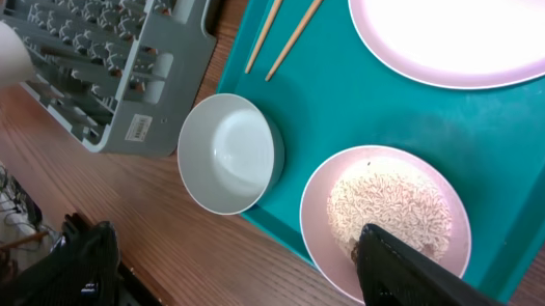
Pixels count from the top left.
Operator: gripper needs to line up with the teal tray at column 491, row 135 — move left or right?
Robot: right
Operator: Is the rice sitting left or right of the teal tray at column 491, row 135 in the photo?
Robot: left
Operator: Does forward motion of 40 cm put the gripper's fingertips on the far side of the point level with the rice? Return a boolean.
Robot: true
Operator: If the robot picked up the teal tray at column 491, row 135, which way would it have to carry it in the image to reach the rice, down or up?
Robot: down
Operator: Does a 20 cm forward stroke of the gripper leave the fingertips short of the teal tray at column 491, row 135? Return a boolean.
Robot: false
